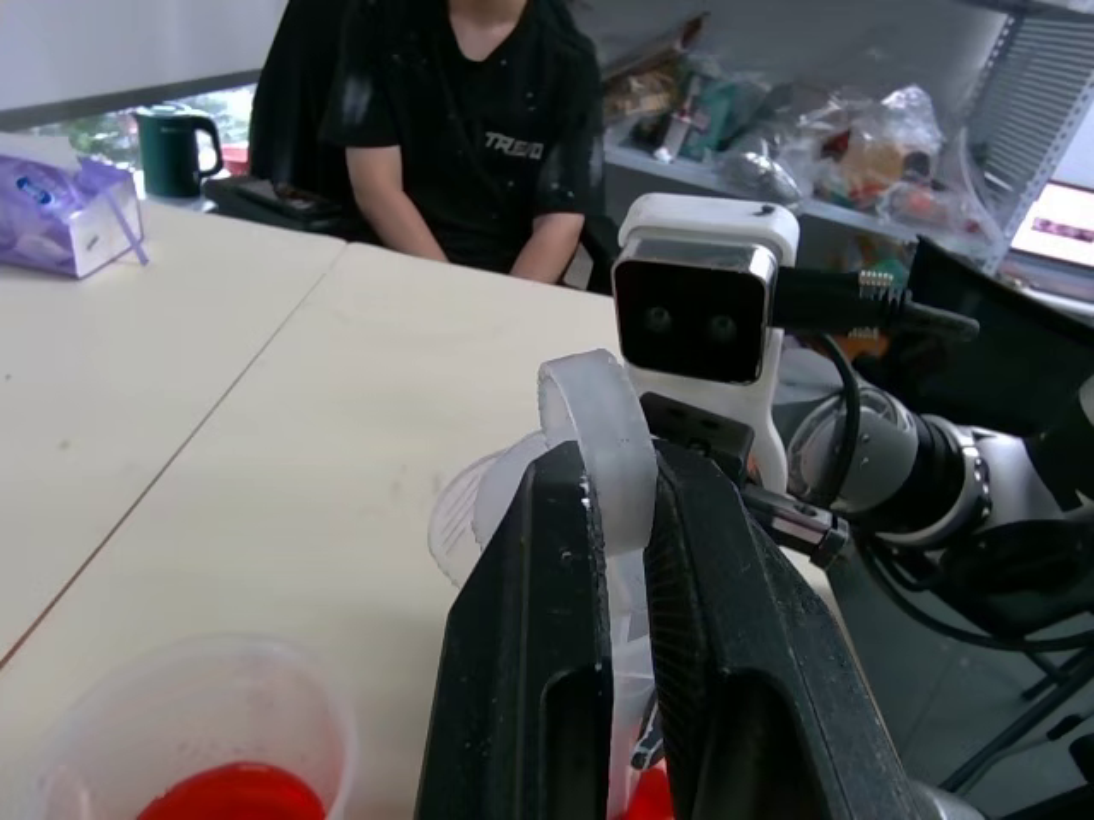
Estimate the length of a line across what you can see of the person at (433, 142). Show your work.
True size ~ 42.1 cm
Edges: (323, 142), (602, 142)
Size in pixels = 602 - 323 = 279 px
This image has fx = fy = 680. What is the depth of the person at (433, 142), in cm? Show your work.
Distance from the camera = focal length * true size / size in pixels = 680 * 42.1 / 279 = 102.6 cm
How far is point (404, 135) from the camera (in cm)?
99.8
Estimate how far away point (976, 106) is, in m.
1.41
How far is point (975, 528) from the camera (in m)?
0.31
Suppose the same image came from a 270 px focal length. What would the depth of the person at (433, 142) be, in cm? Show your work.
Distance from the camera = focal length * true size / size in pixels = 270 * 42.1 / 279 = 40.7 cm
